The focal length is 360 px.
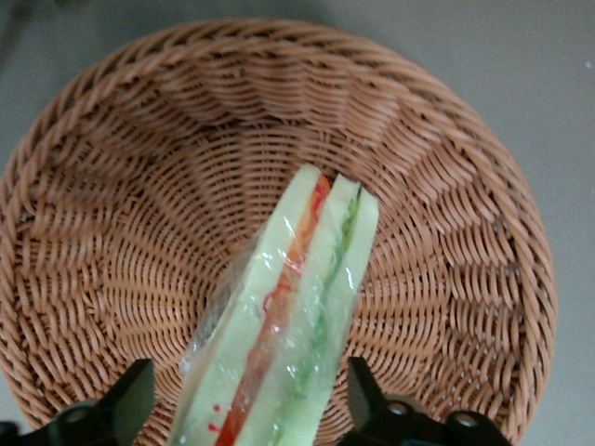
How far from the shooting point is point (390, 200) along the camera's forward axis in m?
0.203

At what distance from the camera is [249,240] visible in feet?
0.689

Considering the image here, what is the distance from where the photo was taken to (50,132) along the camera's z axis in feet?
0.553

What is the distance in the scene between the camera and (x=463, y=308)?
204 mm

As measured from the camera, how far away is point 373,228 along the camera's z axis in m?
0.183

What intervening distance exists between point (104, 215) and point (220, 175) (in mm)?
76

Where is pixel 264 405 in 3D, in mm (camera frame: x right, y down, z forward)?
(-13, 63, 126)

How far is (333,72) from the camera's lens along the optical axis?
0.160m

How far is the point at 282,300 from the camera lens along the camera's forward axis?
14.7 centimetres

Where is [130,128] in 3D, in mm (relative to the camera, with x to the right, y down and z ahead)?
(-88, -51, 187)

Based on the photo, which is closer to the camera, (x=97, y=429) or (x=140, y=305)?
(x=97, y=429)

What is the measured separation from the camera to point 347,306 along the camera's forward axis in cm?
16.0

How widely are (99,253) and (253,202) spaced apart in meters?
0.104

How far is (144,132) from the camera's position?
0.193 metres

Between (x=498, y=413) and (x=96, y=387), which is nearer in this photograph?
(x=498, y=413)

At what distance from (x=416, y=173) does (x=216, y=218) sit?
11.7cm

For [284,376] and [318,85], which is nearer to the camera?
[284,376]

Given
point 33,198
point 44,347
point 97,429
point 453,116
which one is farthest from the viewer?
point 44,347

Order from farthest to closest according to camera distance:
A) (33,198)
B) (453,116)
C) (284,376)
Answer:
(33,198) → (453,116) → (284,376)

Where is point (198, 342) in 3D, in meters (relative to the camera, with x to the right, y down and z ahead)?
(-0.056, 0.063, 0.198)

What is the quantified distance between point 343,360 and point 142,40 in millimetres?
202

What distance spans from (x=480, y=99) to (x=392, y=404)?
0.557 ft

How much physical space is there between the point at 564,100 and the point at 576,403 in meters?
0.188
